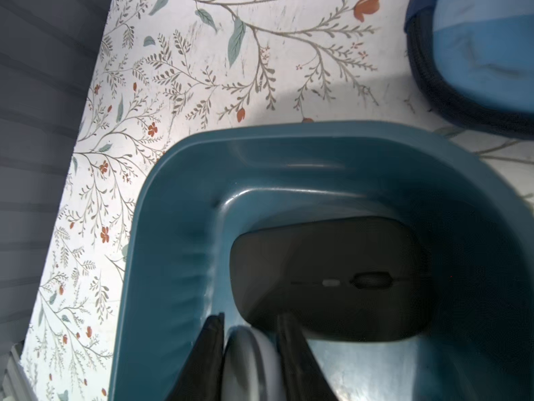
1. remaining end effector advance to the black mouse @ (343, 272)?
Around 2.2 centimeters to go.
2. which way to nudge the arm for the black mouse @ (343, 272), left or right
I'm going with right.
